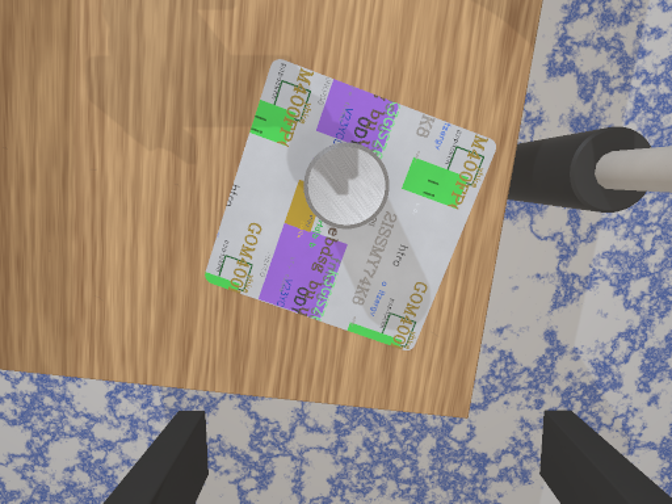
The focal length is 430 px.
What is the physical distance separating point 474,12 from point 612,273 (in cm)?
104.6

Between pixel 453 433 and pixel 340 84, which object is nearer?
pixel 340 84

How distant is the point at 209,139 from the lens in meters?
0.471

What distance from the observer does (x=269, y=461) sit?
1323 mm

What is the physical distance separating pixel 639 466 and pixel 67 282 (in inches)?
63.49

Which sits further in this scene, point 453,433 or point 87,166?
point 453,433

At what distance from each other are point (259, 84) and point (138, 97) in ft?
0.428

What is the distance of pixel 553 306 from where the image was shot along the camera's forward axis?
123.6 cm

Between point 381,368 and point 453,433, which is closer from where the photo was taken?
point 381,368

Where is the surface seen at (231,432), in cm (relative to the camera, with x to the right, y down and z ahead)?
(-31.5, 54.5, 130.7)

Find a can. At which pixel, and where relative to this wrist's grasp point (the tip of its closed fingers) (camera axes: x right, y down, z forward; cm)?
(347, 185), offset (-0.1, -11.1, 24.5)

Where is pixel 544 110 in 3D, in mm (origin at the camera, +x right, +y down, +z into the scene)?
(550, -373, 1143)

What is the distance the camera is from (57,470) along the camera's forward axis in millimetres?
1330

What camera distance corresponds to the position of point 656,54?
1118 millimetres

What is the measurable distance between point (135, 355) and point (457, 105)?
46.5 centimetres

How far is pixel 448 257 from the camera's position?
1.612ft

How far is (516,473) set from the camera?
4.356 feet

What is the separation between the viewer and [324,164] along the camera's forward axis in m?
0.366
